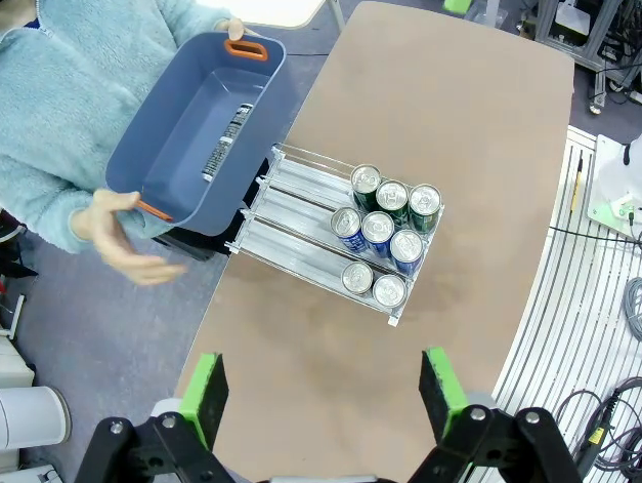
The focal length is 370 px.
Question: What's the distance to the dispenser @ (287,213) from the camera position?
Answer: Maybe 76.2 cm.

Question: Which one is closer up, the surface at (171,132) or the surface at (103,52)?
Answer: It's the surface at (103,52).

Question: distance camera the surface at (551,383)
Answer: Somewhere near 67.2 cm.

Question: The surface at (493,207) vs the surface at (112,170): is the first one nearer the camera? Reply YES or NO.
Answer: NO.

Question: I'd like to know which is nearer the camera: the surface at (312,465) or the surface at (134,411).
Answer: The surface at (312,465) is nearer.

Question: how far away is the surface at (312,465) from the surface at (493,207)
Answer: Estimated: 62.1 cm.

